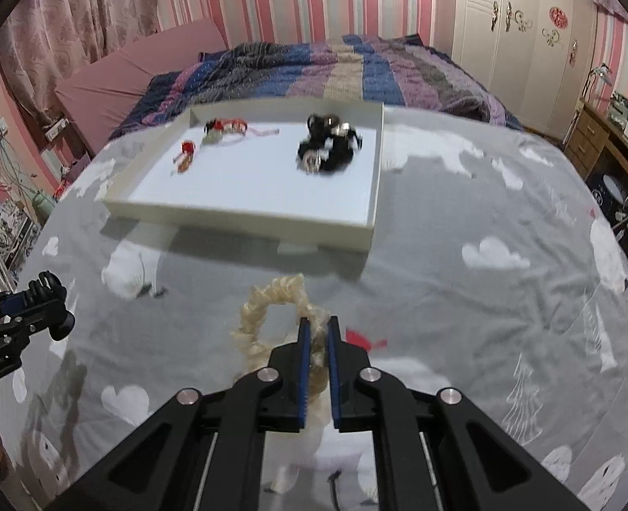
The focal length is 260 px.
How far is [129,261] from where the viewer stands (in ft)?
0.763

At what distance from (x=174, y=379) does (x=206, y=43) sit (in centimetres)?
285.3

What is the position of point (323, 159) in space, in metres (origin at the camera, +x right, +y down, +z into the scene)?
(0.011, -0.105, 0.274)

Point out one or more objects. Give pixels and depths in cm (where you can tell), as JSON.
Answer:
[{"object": "cream braided hair scrunchie", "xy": [270, 300]}, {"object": "striped quilt", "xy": [350, 75], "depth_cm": 105.3}]

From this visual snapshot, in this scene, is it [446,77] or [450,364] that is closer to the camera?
[450,364]

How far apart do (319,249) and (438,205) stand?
134mm

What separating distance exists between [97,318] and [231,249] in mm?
168

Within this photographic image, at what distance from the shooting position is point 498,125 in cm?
79.5

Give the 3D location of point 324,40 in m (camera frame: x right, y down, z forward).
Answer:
(0.096, -2.180, 1.988)

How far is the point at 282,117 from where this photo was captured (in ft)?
1.165

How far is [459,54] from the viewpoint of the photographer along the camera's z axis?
1.415 m

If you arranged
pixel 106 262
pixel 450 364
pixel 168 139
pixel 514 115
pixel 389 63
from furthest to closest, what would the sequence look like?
pixel 514 115, pixel 389 63, pixel 168 139, pixel 106 262, pixel 450 364

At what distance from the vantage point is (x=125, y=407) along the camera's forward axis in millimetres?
148

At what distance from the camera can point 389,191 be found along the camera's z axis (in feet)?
0.854

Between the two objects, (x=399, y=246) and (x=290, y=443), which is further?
(x=399, y=246)

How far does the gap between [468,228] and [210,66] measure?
1.779 metres

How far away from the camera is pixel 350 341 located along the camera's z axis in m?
0.177

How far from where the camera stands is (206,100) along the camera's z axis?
1.034m
